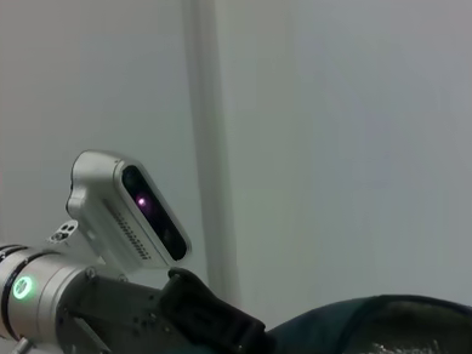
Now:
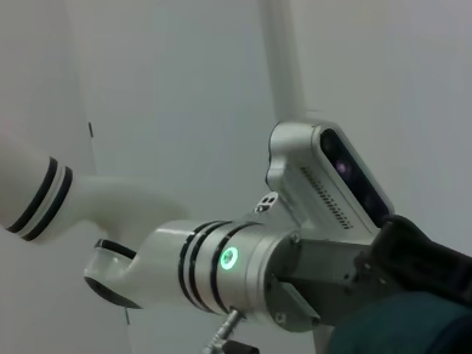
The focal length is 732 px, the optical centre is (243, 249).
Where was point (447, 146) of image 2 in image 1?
[355, 231]
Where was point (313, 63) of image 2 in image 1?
[233, 121]
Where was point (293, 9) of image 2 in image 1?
[216, 62]
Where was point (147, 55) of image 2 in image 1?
[62, 92]
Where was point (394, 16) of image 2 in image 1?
[311, 88]
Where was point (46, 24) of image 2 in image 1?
out of view
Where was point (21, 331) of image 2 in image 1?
out of view
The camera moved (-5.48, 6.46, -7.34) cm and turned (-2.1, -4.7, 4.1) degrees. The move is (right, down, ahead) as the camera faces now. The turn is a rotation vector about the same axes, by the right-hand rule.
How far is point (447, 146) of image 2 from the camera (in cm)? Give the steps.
In image 1: (355, 231)
Lens distortion: small
Corrected for the turn = (355, 231) rotated by (2.1, 4.7, -4.1) degrees = (415, 193)
Parallax in y = 193 - 146 = 47 px
Pixels from centre = 193 - 249 = -56 px
Depth = (focal length × move down - pixels from centre × move ahead) / parallax = (732 × 6.46 - (-56) × (-7.34)) / 47 = (4728.72 - 411.04) / 47 = 4317.68 / 47 = 91.9 cm
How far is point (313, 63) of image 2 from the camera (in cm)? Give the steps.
In image 1: (233, 121)
Lens distortion: small
Corrected for the turn = (233, 121) rotated by (2.1, 4.7, -4.1) degrees = (283, 92)
Parallax in x = 283 - 313 = -30 px
Pixels from centre = 283 - 243 = 40 px
Depth = (focal length × move right - pixels from centre × move ahead) / parallax = (732 × (-5.48) - 40 × (-7.34)) / (-30) = (-4011.36 - (-293.6)) / (-30) = -3717.76 / (-30) = 123.9 cm
